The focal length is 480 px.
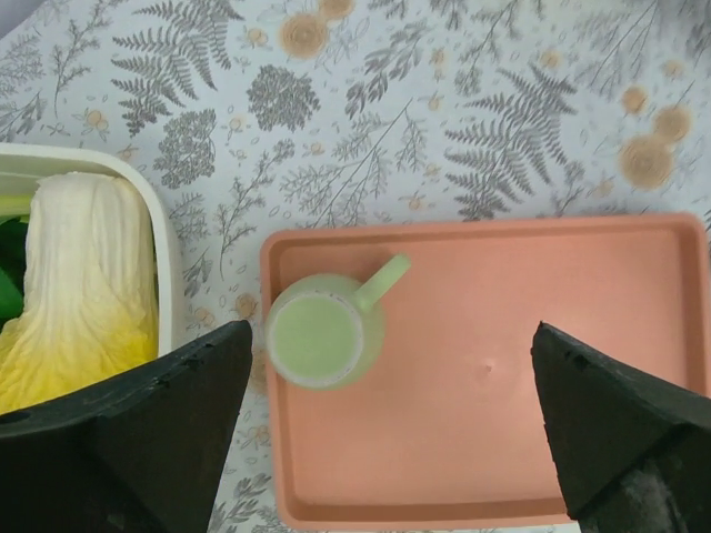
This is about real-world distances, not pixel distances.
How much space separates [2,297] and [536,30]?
46.4cm

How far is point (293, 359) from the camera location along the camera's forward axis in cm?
28.1

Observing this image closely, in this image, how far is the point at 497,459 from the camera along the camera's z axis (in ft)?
1.198

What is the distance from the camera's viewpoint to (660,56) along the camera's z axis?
393mm

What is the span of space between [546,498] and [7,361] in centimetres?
39.3

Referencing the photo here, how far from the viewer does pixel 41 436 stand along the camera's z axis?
66mm

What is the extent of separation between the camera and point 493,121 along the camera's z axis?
0.401 meters

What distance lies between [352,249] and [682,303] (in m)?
0.270

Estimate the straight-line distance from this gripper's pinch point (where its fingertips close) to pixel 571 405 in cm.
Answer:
5.8

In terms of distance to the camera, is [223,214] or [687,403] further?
[223,214]

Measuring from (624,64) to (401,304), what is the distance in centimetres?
28.5

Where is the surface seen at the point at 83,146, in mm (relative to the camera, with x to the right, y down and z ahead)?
(-231, -103, 428)

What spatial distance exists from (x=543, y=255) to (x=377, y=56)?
22.2cm

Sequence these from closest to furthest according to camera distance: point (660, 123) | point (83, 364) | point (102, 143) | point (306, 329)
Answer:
point (306, 329) → point (83, 364) → point (660, 123) → point (102, 143)

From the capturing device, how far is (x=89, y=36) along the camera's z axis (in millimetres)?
435

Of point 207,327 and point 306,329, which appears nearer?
point 306,329

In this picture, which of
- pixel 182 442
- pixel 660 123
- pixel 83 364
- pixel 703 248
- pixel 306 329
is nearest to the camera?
pixel 182 442

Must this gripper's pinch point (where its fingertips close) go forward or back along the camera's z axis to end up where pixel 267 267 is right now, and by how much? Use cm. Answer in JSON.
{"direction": "forward", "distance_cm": 22.1}

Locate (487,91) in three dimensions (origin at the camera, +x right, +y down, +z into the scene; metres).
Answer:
(0.114, -0.151, 0.404)

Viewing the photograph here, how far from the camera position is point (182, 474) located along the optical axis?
0.346ft

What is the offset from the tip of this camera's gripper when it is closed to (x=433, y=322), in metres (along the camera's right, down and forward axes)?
(0.053, 0.025, 0.230)

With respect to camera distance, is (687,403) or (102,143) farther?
(102,143)

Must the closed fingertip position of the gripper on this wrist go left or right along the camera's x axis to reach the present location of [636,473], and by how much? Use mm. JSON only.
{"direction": "right", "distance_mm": 39}

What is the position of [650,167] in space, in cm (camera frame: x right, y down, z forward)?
(25.3, -8.5, 38.8)

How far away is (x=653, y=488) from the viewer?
0.074 meters

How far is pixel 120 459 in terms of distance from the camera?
0.083 metres

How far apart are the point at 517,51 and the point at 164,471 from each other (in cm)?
42.1
